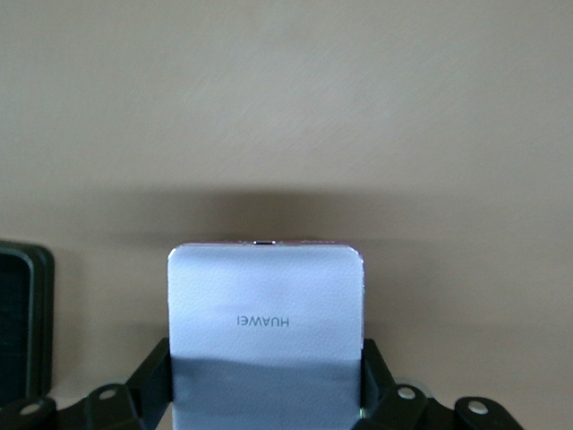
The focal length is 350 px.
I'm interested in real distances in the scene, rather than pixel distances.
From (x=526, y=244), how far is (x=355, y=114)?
0.365ft

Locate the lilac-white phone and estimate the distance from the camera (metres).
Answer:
(266,332), 0.125 metres

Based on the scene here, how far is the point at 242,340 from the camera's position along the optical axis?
0.125 m

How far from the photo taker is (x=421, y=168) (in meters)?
0.169

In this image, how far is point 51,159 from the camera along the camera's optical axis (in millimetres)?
165

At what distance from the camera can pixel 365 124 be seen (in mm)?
165

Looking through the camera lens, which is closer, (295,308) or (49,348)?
(295,308)

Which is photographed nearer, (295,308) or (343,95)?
(295,308)

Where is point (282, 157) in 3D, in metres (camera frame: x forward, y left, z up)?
(0.167, 0.003, 0.030)

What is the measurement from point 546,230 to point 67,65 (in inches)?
9.69

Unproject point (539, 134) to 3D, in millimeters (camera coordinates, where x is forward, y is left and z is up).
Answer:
(167, -122, 41)

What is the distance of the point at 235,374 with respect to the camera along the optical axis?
0.415ft

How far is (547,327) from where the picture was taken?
0.611ft

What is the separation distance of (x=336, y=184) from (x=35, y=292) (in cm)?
15.3

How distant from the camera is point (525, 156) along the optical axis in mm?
169

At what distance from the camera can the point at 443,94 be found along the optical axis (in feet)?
0.534

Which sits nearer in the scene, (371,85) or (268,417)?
(268,417)

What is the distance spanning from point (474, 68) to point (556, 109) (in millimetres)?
46
